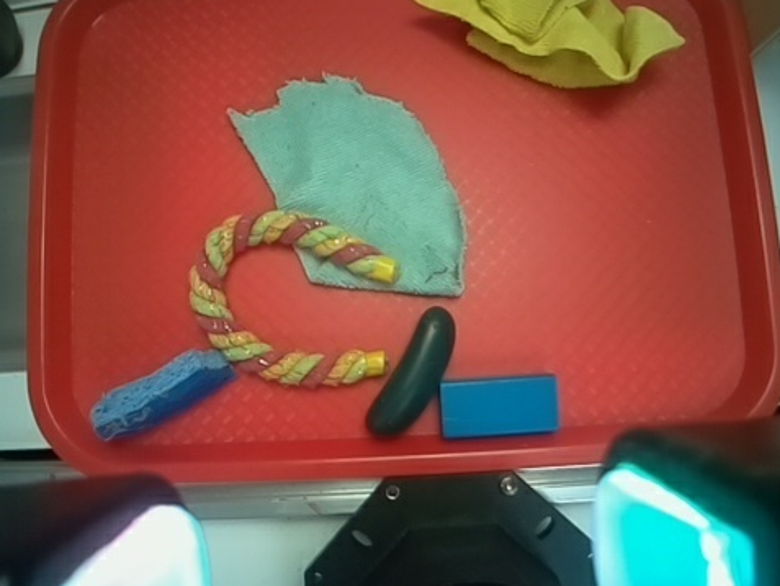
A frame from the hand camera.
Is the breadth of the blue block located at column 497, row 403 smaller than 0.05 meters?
Yes
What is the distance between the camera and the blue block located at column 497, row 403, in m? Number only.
0.28
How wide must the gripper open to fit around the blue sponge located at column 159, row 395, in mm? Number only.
24
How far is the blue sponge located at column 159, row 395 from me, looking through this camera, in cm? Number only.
28
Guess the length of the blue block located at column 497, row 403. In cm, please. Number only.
6
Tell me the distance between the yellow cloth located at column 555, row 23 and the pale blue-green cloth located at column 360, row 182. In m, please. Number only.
0.13
